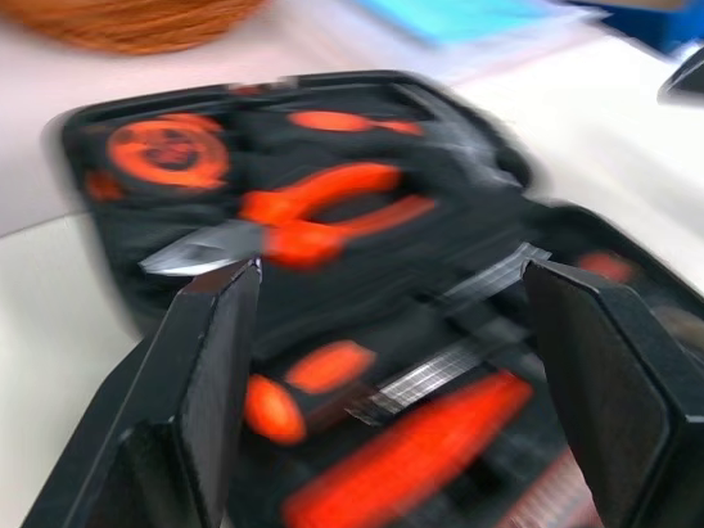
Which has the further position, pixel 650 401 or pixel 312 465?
pixel 312 465

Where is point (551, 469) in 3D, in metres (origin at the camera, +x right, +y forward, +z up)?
(0.068, 0.174, -0.070)

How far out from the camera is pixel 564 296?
87 mm

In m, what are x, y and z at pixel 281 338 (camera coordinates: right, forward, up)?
(-0.024, 0.175, -0.025)

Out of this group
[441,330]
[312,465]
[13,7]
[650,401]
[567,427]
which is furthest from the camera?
[13,7]

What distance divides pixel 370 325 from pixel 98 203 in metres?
0.11

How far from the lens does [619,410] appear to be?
0.07 m

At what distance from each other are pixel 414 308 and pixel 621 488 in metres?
0.13

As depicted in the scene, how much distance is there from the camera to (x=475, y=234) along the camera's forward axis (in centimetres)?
23.9

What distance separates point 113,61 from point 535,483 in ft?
1.06

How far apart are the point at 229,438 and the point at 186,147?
0.581 feet

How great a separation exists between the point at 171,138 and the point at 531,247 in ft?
0.59

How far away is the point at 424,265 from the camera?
0.22 m

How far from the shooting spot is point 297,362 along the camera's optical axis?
17.3cm

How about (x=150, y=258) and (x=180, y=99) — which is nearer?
(x=150, y=258)

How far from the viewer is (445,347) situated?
0.20 m

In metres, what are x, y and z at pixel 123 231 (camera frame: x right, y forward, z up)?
(-0.085, 0.188, 0.012)

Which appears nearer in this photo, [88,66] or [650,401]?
[650,401]

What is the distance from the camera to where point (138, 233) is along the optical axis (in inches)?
7.47

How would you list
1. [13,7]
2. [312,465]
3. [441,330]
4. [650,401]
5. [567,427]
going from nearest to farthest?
1. [650,401]
2. [567,427]
3. [312,465]
4. [441,330]
5. [13,7]

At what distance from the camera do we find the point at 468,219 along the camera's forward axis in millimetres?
245

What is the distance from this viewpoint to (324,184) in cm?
23.1
